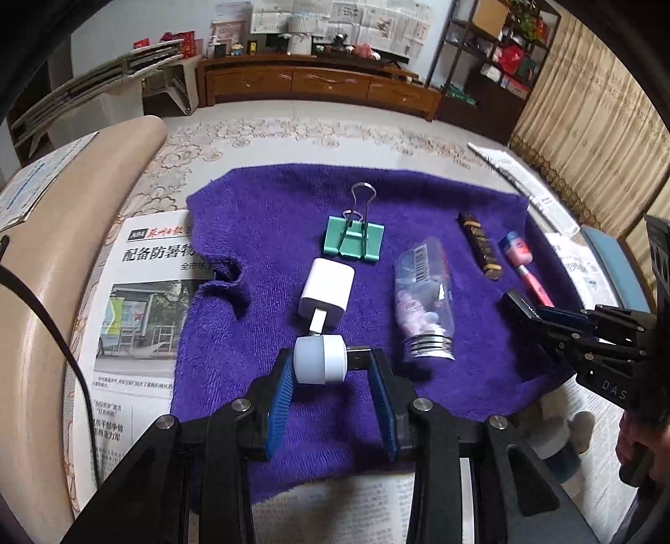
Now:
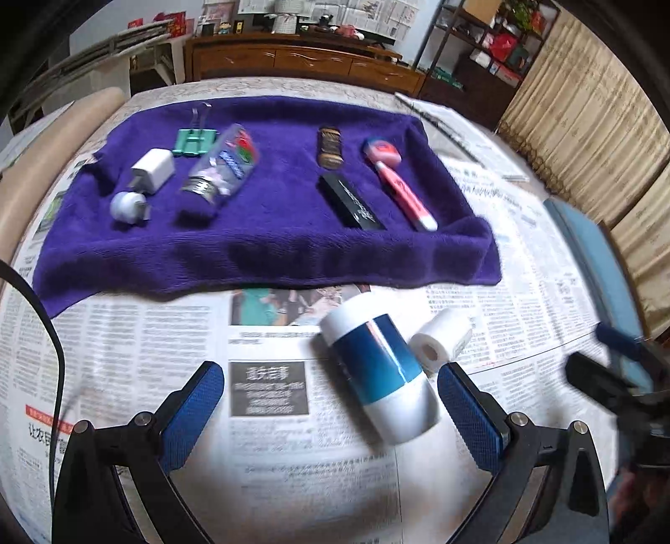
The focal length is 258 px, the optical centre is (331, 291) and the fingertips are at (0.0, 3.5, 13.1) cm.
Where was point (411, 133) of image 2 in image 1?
[530, 222]
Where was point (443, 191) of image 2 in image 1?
[565, 290]
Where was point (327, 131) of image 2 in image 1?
[471, 225]
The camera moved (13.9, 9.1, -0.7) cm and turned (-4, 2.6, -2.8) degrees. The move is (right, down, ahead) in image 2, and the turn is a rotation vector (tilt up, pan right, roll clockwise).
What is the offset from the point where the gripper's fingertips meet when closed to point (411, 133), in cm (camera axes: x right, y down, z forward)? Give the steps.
Same point in image 1: (530, 222)
Lens distortion: too large to triangulate
Depth ≈ 24.1 cm
Right of the camera ≈ 9.1 cm
Down from the camera ≈ -17.8 cm
Offset = (right, down, depth) - fingertips = (9.1, -17.8, 24.1) - (0.0, 3.5, 13.1) = (9.1, -21.3, 11.0) cm
Between the fingers? no
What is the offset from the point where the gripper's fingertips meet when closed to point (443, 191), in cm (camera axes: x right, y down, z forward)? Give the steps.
Same point in image 1: (565, 290)
Lens distortion: too large to triangulate
Depth ≈ 20.8 cm
Right of the camera ≈ 10.3 cm
Down from the camera ≈ -9.2 cm
Offset = (right, down, depth) - fingertips = (10.3, -9.2, 20.8) - (0.0, 3.5, 13.1) = (10.3, -12.7, 7.7) cm
Between the fingers? no
